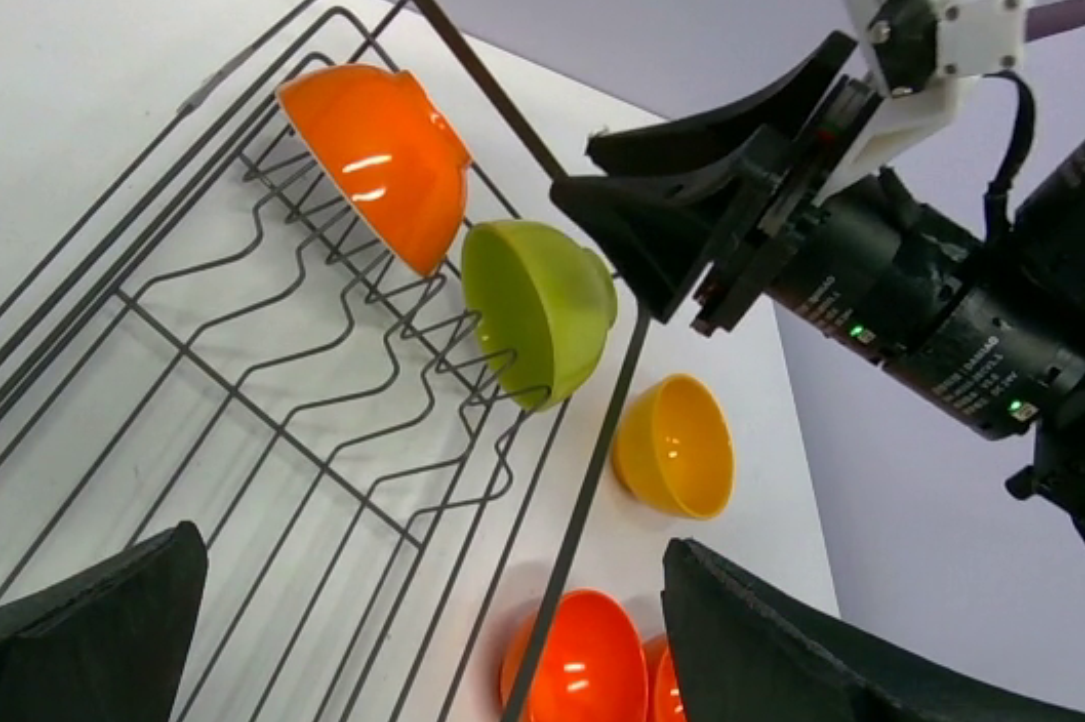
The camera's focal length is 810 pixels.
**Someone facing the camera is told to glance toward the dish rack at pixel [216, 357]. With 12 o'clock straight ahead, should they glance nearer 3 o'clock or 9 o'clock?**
3 o'clock.

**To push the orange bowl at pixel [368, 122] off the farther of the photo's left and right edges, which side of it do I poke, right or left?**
Left.

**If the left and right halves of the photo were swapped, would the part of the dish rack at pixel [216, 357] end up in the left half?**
No.

